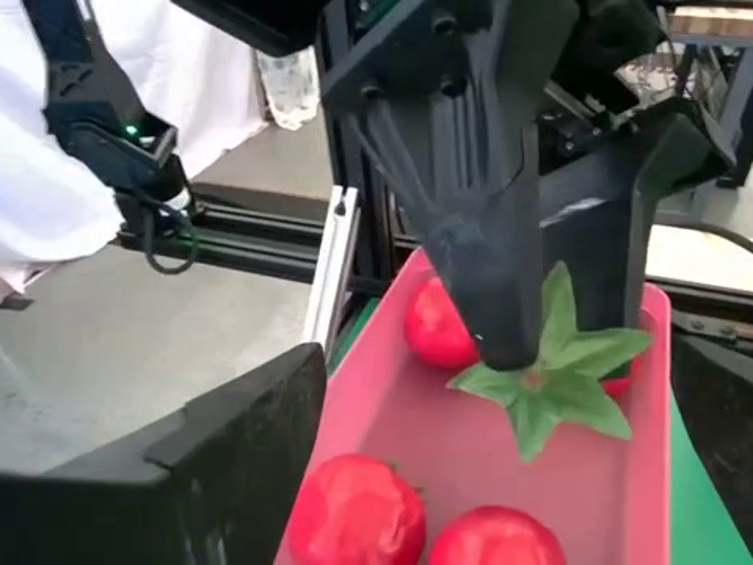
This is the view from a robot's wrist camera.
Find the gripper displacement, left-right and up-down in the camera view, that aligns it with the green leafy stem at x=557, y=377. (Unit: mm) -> Right by 16 mm, down by 5 mm.
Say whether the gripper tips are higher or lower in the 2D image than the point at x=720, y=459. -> Higher.
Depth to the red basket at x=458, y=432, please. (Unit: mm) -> About 351 mm.
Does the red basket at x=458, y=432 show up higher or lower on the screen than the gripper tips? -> Lower.
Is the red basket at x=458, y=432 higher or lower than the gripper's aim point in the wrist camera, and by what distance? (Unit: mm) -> Down by 165 mm.
